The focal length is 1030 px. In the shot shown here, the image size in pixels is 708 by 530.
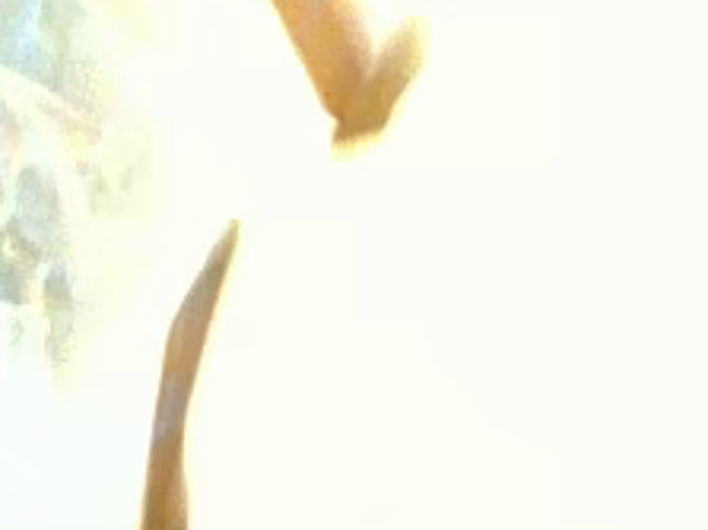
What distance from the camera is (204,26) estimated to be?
0.20 meters

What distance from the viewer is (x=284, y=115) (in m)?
0.21

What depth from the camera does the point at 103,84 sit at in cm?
18.4

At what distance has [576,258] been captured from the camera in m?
0.27

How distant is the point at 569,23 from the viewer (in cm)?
24.7

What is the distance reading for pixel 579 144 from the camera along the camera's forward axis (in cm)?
26.0

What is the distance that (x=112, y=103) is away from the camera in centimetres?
18.6

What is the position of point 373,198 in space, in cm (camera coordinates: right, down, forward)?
(0.3, -1.5, 23.2)

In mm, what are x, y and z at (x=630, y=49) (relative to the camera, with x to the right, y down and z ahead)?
(63, -51, 259)

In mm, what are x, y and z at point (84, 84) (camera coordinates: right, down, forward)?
(-49, -33, 181)

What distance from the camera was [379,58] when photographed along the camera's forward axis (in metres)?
0.22

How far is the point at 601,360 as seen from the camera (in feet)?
0.95
